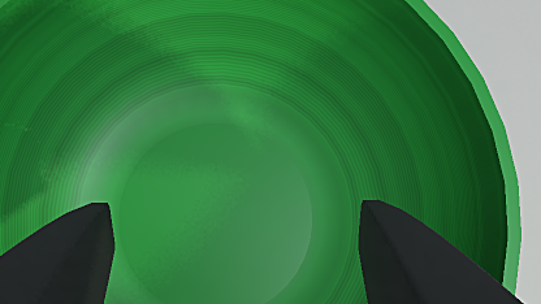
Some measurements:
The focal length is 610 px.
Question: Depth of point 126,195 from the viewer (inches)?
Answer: I'd estimate 6.8 inches.

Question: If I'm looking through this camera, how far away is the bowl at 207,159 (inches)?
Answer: The camera is 6.9 inches from the bowl at 207,159.

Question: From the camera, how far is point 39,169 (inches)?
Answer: That's 6.5 inches.

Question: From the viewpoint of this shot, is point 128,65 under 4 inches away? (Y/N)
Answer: N.

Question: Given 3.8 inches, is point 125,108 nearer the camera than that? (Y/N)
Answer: N.

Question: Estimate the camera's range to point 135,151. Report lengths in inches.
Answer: Close to 6.8 inches.

